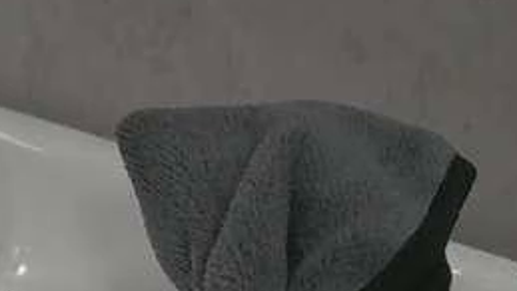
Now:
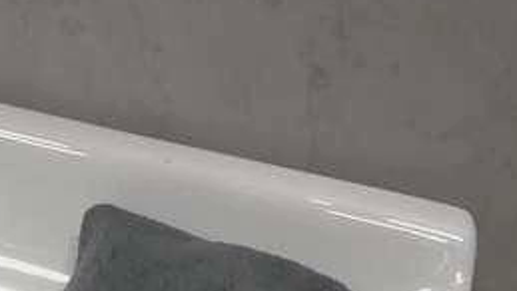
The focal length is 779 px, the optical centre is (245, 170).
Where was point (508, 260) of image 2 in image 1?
out of view
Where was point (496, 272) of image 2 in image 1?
out of view
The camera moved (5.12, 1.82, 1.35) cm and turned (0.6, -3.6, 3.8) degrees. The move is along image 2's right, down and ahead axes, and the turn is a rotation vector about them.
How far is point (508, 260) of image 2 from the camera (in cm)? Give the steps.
Match in image 1: out of view, so can't triangulate
Depth by eye ≈ 33.1 cm
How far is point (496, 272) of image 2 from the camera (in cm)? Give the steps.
Match in image 1: out of view, so can't triangulate
Depth by eye ≈ 33.4 cm
